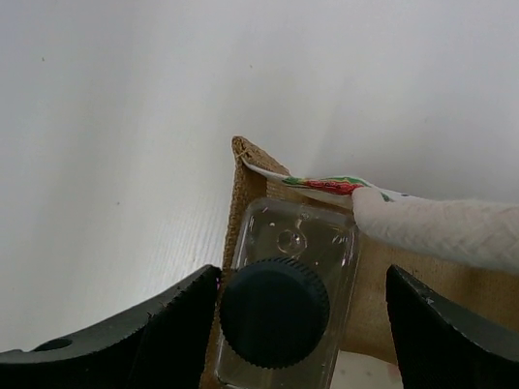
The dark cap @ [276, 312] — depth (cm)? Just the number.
11.7
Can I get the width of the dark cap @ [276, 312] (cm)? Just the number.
3.5
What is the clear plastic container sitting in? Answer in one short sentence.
It is in an open brown cardboard box.
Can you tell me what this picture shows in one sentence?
A black gripper reaches over an open brown cardboard box holding a clear plastic container with a black cap, with a whitish, soft-looking object at the right, all against a pale surface.
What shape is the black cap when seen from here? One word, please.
Round
